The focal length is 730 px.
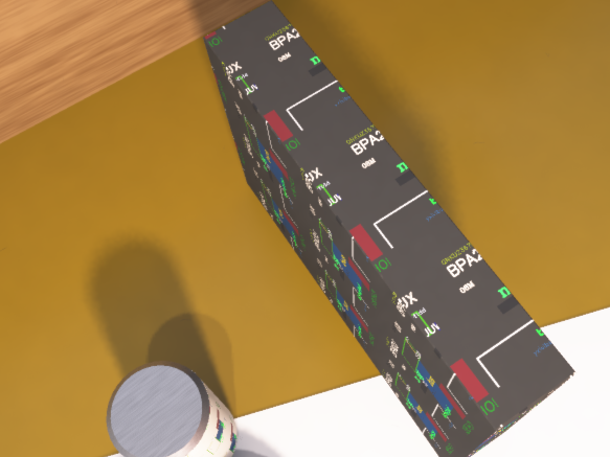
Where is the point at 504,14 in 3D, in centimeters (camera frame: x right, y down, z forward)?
(19.6, -21.0, 71.8)

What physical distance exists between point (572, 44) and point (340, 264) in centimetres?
37.6

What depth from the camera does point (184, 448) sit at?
450 millimetres

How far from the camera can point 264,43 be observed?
0.467m

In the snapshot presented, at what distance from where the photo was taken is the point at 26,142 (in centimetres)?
69.4

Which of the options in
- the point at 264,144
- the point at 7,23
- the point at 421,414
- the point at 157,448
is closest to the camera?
the point at 157,448

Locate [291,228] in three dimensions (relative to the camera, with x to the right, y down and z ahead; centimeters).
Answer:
(-1.1, 0.0, 57.8)

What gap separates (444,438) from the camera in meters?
0.493

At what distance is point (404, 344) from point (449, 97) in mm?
318

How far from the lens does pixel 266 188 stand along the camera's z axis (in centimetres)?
58.0

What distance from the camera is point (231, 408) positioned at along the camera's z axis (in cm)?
58.0

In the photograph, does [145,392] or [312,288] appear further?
[312,288]

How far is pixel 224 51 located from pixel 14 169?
0.313 metres

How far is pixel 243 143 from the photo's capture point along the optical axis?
56.0 centimetres

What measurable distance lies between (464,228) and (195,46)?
32.0 centimetres

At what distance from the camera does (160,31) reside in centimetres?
69.5

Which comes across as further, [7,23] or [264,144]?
[7,23]
